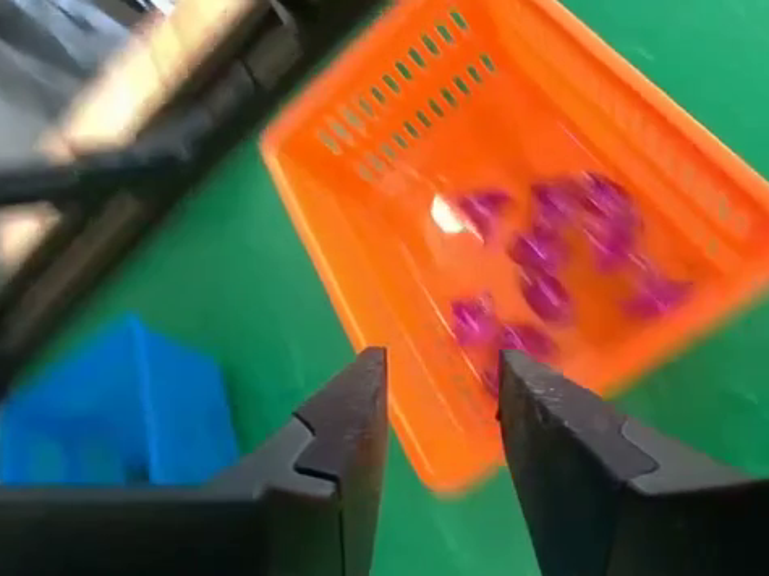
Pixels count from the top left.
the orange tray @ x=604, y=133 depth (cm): 17.8
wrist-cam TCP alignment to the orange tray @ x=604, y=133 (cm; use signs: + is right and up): +5.7, +4.2
